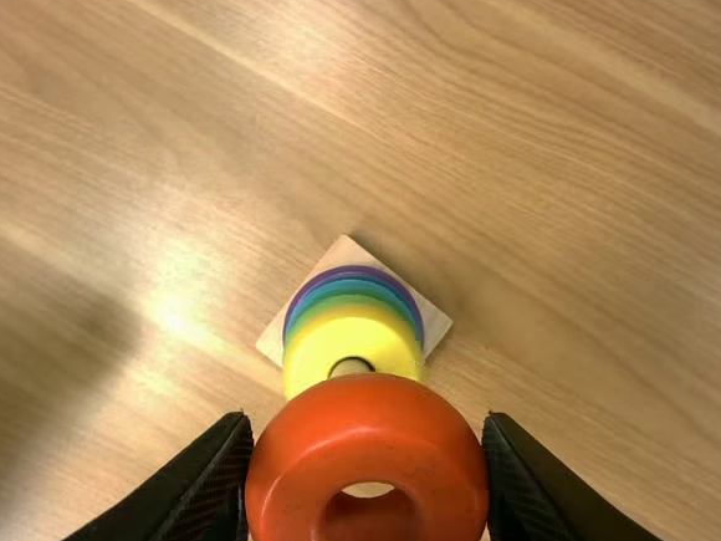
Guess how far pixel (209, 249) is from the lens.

29.9 cm

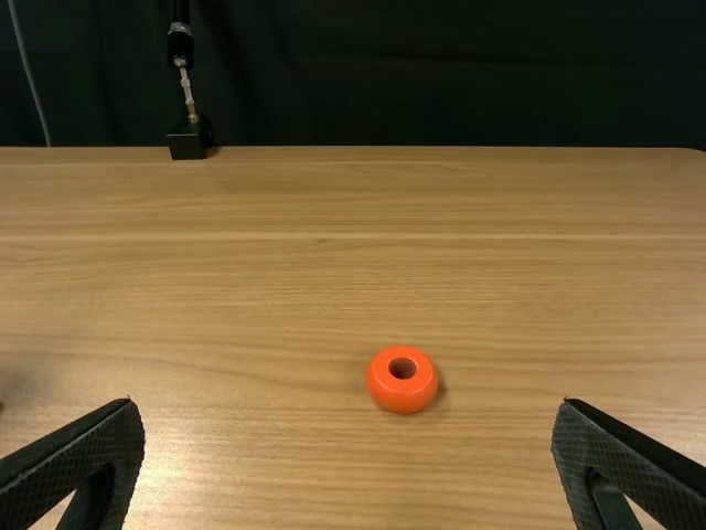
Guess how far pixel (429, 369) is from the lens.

25.9 cm

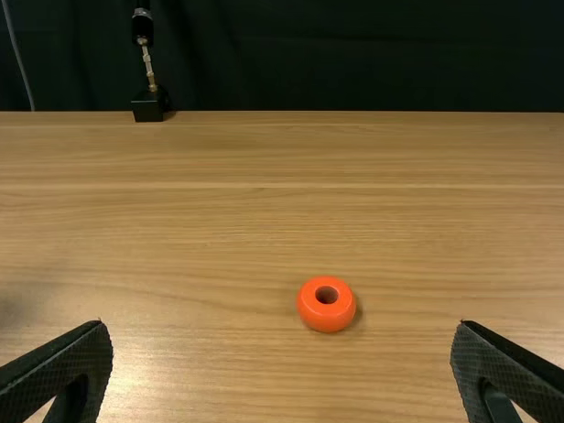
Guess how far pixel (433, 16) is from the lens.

59.3 cm

